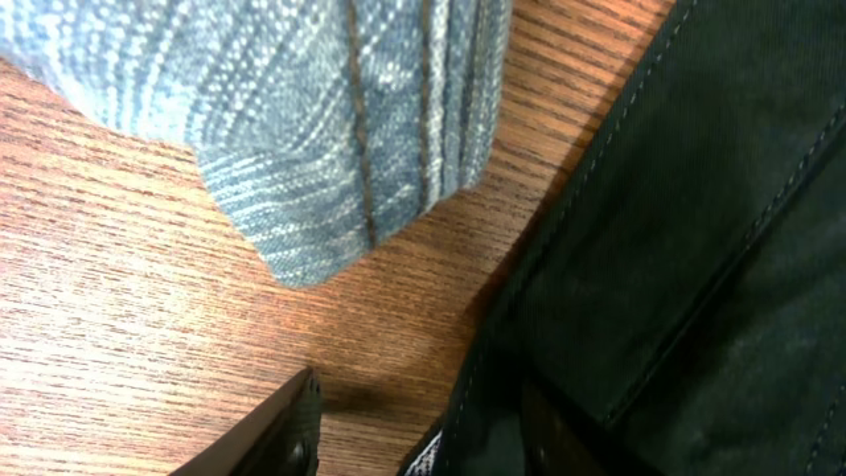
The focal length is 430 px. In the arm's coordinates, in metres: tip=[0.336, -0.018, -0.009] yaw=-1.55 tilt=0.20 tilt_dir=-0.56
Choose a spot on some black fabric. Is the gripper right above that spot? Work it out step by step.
Black fabric: at (668, 310)
Going straight down, the gripper lands at: (417, 377)
Error right in the picture ≈ 0.058 m
Error up in the picture ≈ 0.016 m
Picture right, in the arm's axes = (cos(yaw), sin(yaw)) = (cos(-1.55), sin(-1.55)) = (0.021, -1.000)
Picture up, in the arm's axes = (-sin(yaw), cos(yaw)) = (1.000, 0.021)
Move = error right × picture right + error up × picture up = 0.058 × (0.021, -1.000) + 0.016 × (1.000, 0.021) = (0.017, -0.058) m
Goal = tip + move = (0.336, -0.018) + (0.017, -0.058) = (0.353, -0.076) m
Distance to move = √(0.017² + (-0.058)²) = 0.060 m
Lined up (within 0.02 m)? 0.060 ≥ 0.02, so no
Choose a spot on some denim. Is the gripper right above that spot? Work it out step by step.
Denim: at (327, 97)
Going straight down, the gripper lands at: (417, 377)
Error right in the picture ≈ -0.013 m
Error up in the picture ≈ 0.060 m
Picture right, in the arm's axes = (cos(yaw), sin(yaw)) = (cos(-1.55), sin(-1.55)) = (0.021, -1.000)
Picture up, in the arm's axes = (-sin(yaw), cos(yaw)) = (1.000, 0.021)
Move = error right × picture right + error up × picture up = -0.013 × (0.021, -1.000) + 0.060 × (1.000, 0.021) = (0.060, 0.014) m
Goal = tip + move = (0.336, -0.018) + (0.060, 0.014) = (0.396, -0.004) m
Distance to move = √(0.060² + 0.014²) = 0.062 m
Lined up (within 0.02 m)? 0.062 ≥ 0.02, so no
